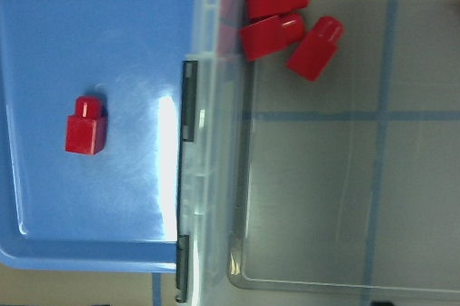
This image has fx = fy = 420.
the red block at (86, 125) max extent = 0.06 m
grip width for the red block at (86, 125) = 0.04 m
